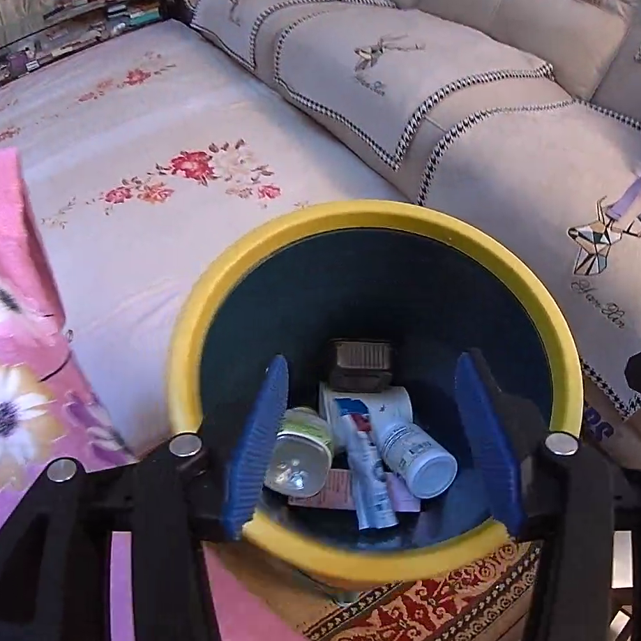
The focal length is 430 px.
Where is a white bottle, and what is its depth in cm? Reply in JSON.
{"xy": [413, 445], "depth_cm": 33.8}
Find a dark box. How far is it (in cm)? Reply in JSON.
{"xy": [362, 361], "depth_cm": 36.9}
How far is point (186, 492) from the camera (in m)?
0.064
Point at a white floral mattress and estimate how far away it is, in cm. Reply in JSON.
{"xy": [148, 148], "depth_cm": 109.1}
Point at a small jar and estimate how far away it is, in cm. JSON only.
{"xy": [301, 448], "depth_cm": 28.2}
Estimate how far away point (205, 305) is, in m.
0.232
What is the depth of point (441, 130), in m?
0.811
